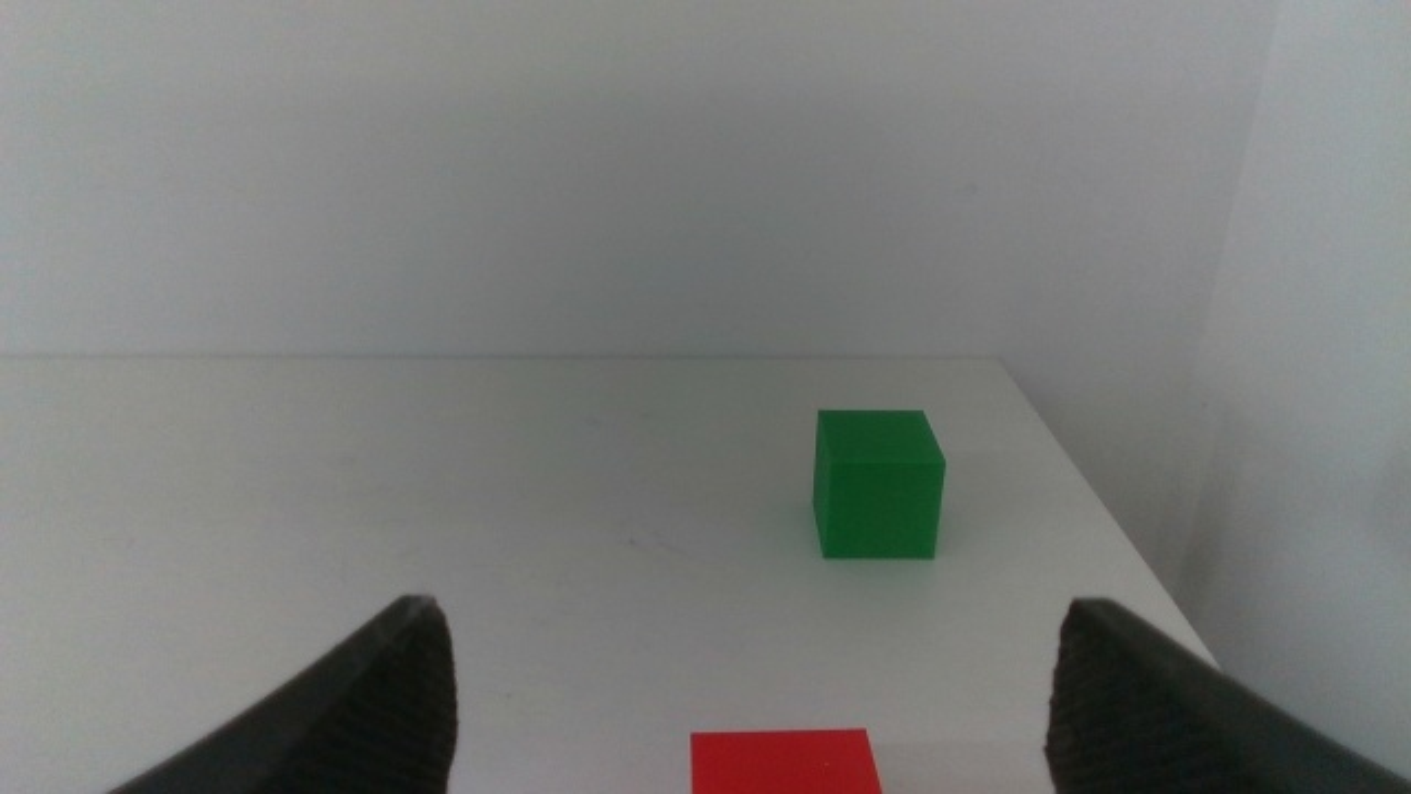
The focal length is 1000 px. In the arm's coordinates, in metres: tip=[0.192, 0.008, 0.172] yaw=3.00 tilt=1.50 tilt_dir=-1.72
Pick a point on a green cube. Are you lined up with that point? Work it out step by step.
Green cube: pixel (876, 484)
Spot straight below the gripper: below the image
Offset right in the image ≈ 0.072 m
Offset up in the image ≈ 0.285 m
Image right, in the arm's axes = (cos(yaw), sin(yaw)) = (cos(3.00), sin(3.00)) = (-0.990, 0.141)
Image up, in the arm's axes = (-sin(yaw), cos(yaw)) = (-0.141, -0.990)
Move = offset right × image right + offset up × image up = 0.072 × (-0.990, 0.141) + 0.285 × (-0.141, -0.990) = (-0.111, -0.272) m
Target = tip + move = (0.192, 0.008) + (-0.111, -0.272) = (0.081, -0.264) m
Distance to move = √((-0.111)² + (-0.272)²) = 0.294 m
Lined up (within 0.02 m)? 0.294 ≥ 0.02, so no
